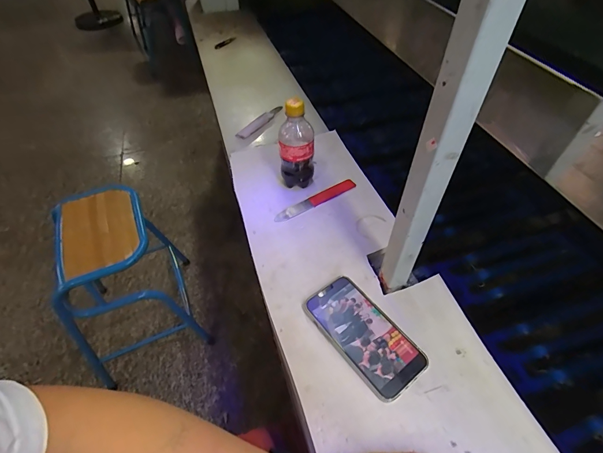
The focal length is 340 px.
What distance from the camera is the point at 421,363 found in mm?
419

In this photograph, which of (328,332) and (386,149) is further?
(386,149)

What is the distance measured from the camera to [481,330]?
0.537 meters

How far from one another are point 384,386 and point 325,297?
132mm

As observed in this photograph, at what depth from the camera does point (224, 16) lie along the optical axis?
1.234m

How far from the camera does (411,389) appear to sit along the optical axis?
1.353 ft

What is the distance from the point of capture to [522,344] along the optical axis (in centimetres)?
52.5

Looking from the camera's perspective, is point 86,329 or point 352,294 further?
point 86,329

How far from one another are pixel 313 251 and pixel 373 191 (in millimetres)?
171

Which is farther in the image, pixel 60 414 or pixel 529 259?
pixel 529 259

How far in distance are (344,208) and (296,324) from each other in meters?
0.231

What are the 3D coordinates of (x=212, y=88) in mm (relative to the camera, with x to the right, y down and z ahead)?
(-242, -376, 939)

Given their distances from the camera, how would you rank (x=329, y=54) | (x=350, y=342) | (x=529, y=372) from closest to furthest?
(x=350, y=342), (x=529, y=372), (x=329, y=54)

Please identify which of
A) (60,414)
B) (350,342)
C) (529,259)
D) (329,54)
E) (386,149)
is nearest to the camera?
(60,414)

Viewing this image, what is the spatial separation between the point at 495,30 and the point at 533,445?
41.1 centimetres

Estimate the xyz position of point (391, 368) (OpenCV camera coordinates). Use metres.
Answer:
(0.110, 0.173, 0.419)

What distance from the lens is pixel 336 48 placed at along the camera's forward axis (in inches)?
43.64

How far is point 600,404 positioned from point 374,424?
0.340 meters

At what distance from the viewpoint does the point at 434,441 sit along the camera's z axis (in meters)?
0.376

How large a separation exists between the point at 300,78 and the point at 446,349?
2.884 ft

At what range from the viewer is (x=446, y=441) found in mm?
377

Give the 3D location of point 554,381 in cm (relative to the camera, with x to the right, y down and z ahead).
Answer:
(36.2, 22.2, 49.1)

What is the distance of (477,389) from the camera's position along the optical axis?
41.1cm
